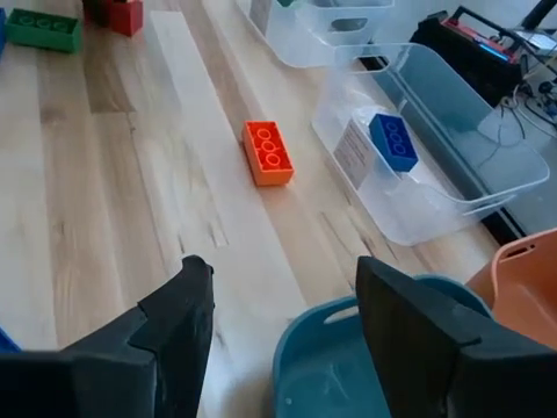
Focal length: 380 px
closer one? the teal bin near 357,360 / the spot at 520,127 The teal bin near 357,360 is closer.
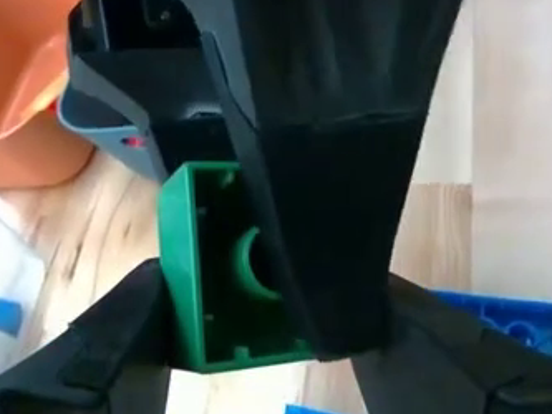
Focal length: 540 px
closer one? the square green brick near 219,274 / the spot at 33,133 The square green brick near 219,274 is closer.
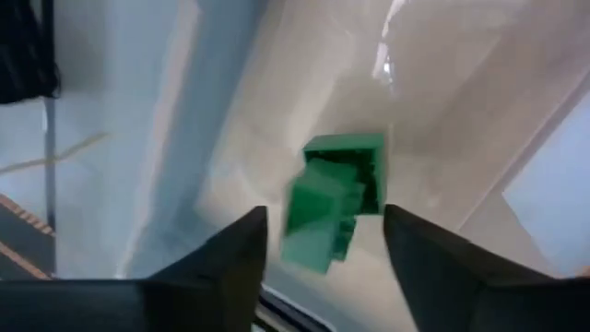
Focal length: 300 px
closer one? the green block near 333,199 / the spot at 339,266 The green block near 333,199 is closer.
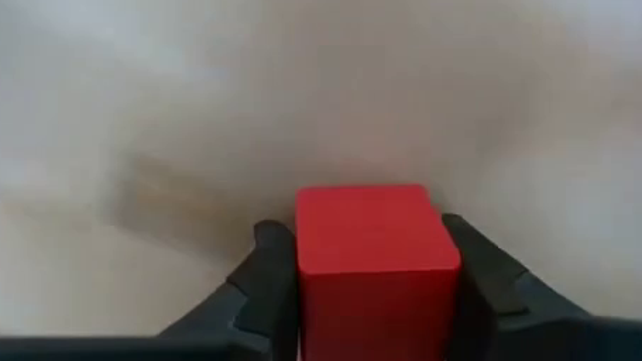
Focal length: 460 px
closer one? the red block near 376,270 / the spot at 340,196 The red block near 376,270 is closer.
